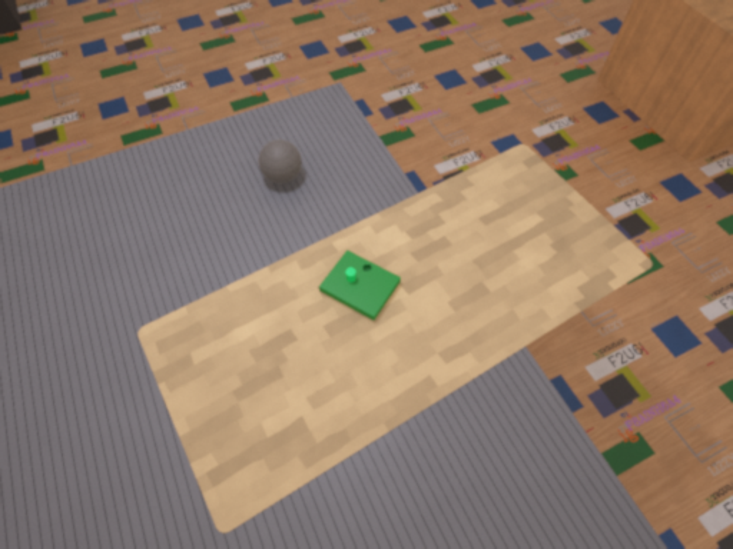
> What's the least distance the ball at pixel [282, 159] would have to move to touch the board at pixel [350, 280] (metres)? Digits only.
0.154
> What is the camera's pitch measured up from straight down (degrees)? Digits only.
32
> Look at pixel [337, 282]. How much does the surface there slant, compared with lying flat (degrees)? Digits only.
0
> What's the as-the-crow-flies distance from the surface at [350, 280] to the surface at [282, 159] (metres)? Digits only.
0.218
